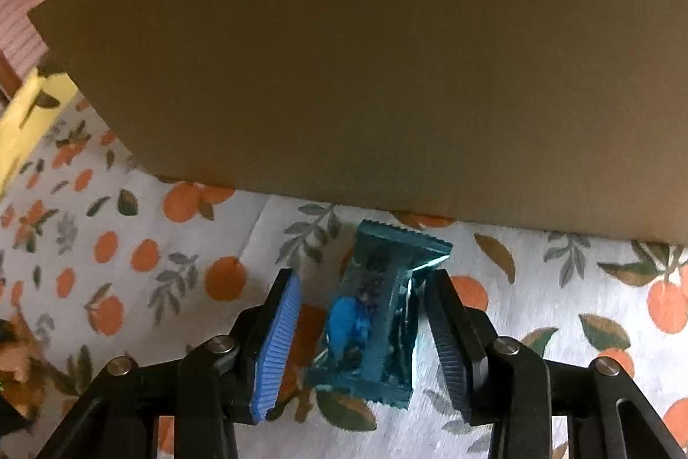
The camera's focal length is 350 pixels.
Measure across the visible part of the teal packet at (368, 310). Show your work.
Physical size ~ 2.8 cm
Edge pixels: (333, 301), (418, 324)
Size in the image = sqrt((418 - 333)**2 + (324 - 301)**2) = 88 px
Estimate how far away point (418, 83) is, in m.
0.082
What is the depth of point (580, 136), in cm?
8.1
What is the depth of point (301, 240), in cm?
14.4
